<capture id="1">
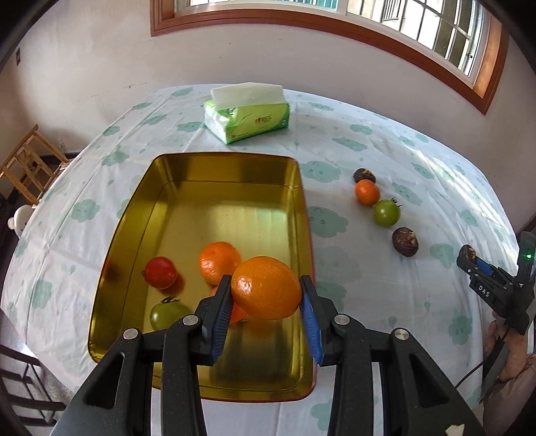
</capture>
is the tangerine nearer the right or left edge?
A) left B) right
B
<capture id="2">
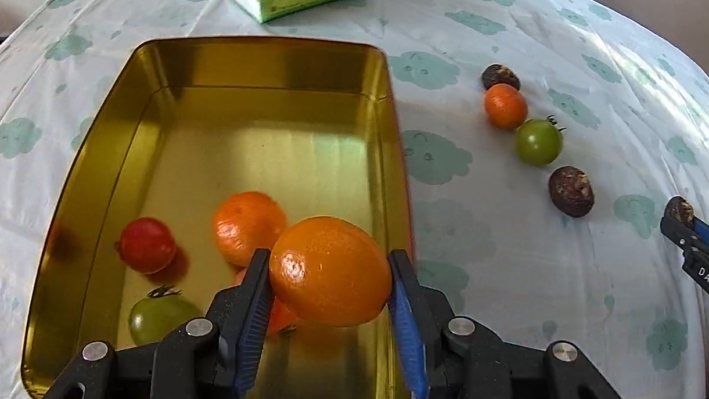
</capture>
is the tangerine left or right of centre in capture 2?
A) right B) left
A
